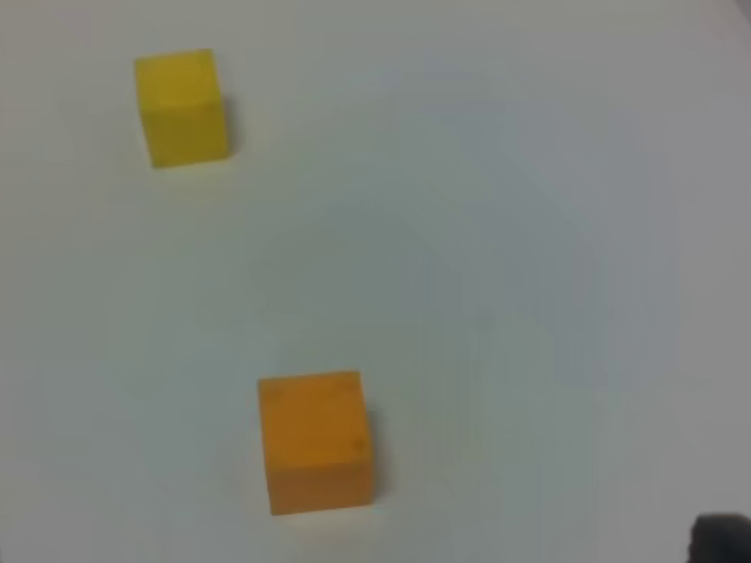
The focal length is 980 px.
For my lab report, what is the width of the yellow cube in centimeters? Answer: 4.0 centimetres
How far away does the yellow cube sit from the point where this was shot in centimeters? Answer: 46.9 centimetres
